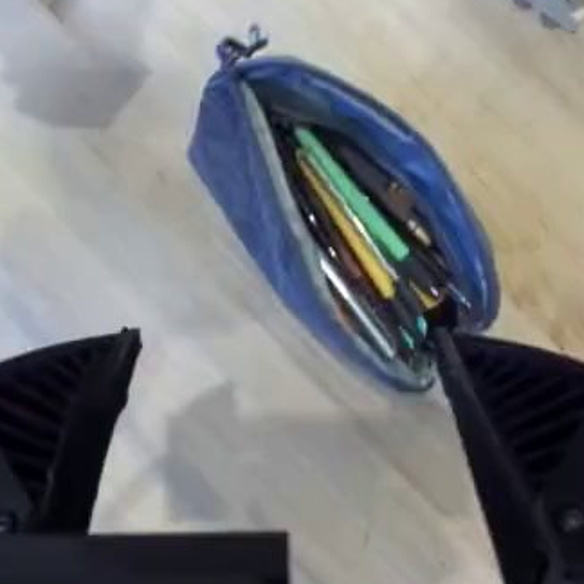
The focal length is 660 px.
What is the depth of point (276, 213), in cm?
36.9
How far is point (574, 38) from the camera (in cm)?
48.7
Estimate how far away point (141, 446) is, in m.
0.43
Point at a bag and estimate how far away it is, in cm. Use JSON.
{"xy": [235, 172], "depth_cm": 41.3}
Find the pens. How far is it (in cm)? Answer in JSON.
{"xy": [354, 217], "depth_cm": 41.9}
